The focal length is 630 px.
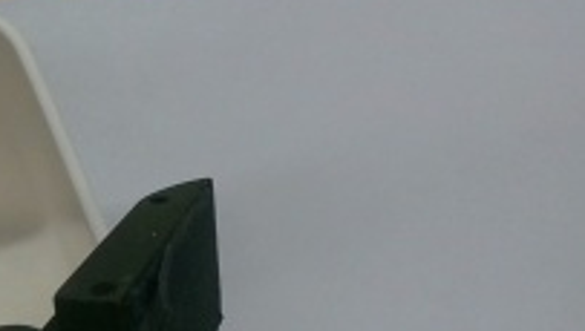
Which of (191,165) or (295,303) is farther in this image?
(191,165)

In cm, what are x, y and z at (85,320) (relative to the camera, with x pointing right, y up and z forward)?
(-2.3, -1.7, 7.0)

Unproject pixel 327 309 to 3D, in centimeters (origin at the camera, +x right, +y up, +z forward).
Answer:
(1.3, -5.5, 23.6)

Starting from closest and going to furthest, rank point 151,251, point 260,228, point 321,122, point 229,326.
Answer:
point 151,251
point 229,326
point 260,228
point 321,122

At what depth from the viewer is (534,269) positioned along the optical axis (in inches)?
10.20

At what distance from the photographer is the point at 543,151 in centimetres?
29.6

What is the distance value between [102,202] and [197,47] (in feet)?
0.291

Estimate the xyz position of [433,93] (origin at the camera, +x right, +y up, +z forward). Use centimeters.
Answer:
(6.9, 3.5, 30.5)

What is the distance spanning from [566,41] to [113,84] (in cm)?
23.9

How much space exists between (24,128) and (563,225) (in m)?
0.221

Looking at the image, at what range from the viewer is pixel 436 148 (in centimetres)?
28.7

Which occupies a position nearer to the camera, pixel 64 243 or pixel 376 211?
pixel 64 243

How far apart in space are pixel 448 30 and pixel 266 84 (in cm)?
10.7

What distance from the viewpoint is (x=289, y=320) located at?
232mm

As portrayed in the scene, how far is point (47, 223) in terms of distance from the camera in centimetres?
22.9

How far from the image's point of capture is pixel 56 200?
218mm

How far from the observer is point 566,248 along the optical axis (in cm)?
26.8

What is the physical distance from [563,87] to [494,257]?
0.380 ft

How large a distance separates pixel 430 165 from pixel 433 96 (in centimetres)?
4.1

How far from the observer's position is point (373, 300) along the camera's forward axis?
24.1 cm

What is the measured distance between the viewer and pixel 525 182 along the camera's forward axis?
284 millimetres

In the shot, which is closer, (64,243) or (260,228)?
(64,243)

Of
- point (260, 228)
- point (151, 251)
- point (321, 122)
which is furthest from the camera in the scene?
point (321, 122)
